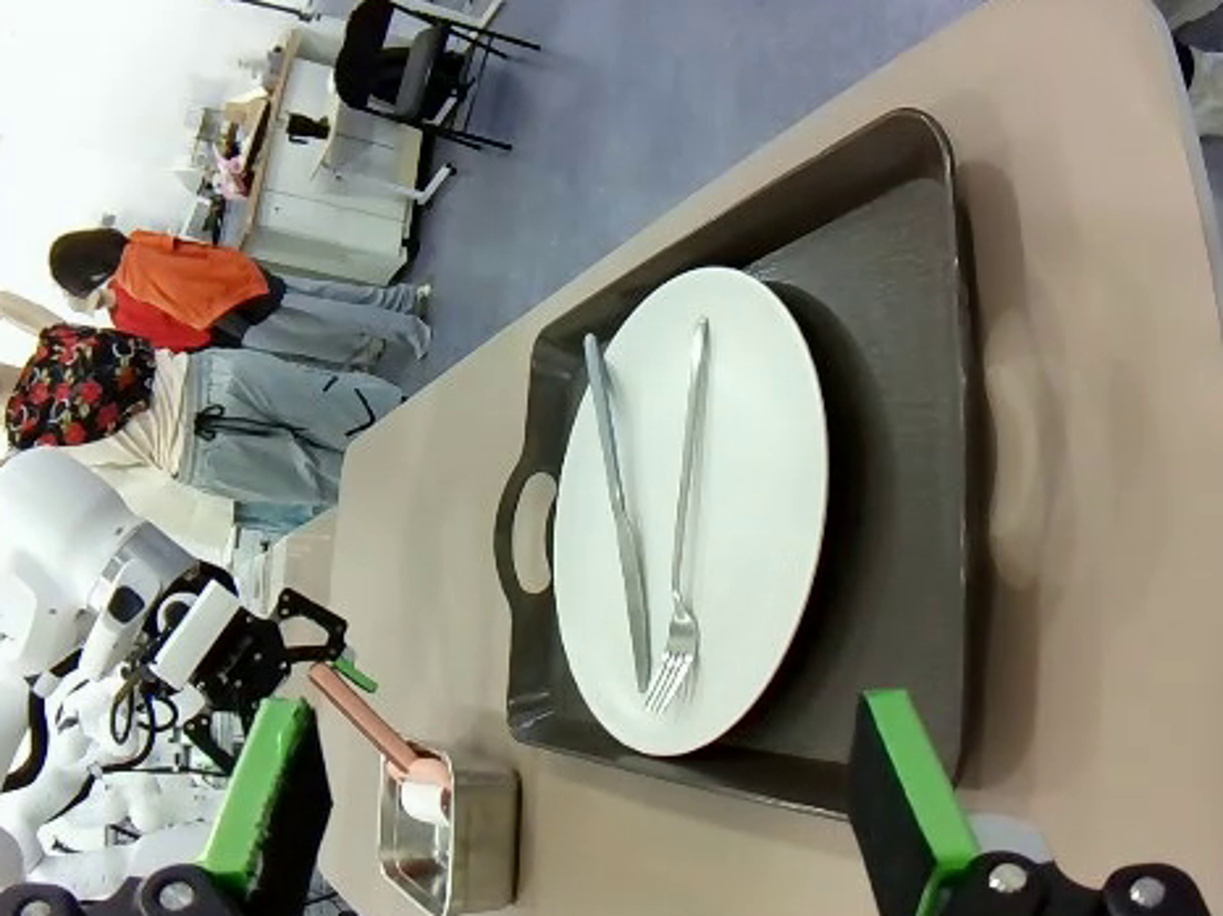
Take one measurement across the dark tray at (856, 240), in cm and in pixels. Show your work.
Real span ≈ 29.7 cm
Opposite edges: (736, 208), (736, 791)
Apparent span = 791 - 208 = 583 px
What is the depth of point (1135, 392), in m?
0.296
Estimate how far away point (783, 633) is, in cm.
40.8
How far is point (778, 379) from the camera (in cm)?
44.9
